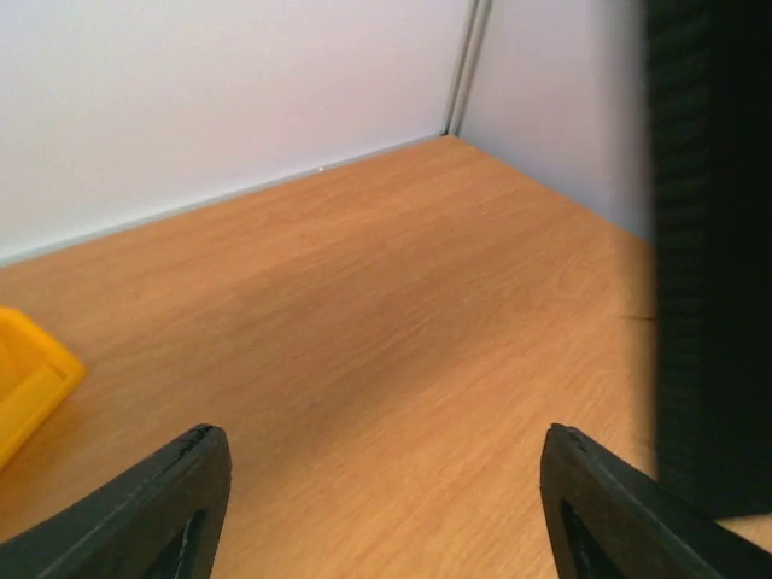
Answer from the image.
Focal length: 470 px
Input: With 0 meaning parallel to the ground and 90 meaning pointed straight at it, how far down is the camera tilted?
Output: Approximately 42°.
